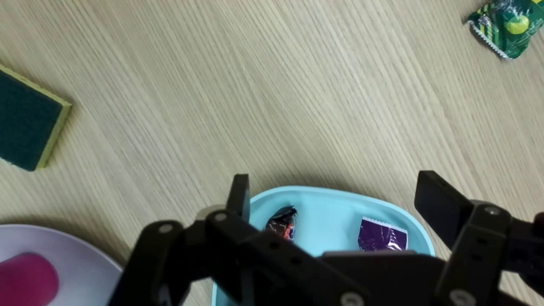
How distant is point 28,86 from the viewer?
0.27m

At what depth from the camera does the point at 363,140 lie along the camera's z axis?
0.912 ft

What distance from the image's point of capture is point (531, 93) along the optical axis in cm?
26.6

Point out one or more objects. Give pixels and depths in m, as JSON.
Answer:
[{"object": "dish", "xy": [329, 213], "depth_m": 0.288}, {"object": "dark snack", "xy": [282, 223], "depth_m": 0.279}, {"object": "purple snack", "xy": [382, 234], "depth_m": 0.274}]

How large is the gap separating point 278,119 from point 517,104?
0.675 feet

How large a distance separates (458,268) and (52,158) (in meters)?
0.33

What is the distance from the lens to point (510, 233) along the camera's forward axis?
109 mm

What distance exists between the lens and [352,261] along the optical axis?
9.5cm

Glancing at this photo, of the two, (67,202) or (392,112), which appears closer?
(392,112)

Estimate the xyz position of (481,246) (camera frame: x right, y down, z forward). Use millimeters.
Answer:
(61, 27, 92)

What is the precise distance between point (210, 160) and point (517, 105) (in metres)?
0.27

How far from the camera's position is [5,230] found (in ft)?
0.97

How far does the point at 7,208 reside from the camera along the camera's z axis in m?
0.30

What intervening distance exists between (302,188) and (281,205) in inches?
1.35

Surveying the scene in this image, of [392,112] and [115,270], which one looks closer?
[392,112]

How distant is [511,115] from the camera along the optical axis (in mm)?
270

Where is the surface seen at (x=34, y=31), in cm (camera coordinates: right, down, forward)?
(-21.1, -10.8, 27.5)
